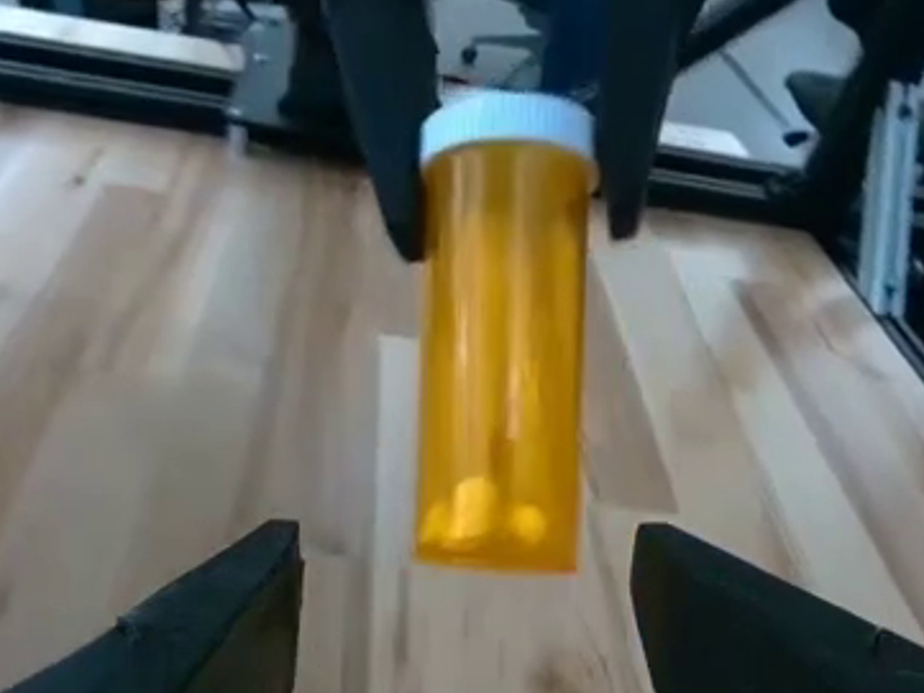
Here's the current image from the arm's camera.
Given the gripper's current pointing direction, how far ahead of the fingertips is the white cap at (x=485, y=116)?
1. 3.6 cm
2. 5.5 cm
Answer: 1
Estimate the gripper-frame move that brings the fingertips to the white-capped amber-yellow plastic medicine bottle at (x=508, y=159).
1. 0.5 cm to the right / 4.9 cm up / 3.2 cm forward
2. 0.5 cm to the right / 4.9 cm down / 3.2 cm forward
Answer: 1
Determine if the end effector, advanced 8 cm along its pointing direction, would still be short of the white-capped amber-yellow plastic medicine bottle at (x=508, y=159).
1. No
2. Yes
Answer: 1
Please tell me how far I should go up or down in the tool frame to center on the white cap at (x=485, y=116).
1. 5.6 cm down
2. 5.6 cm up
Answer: 2
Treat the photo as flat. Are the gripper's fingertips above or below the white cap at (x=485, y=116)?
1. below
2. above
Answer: 1
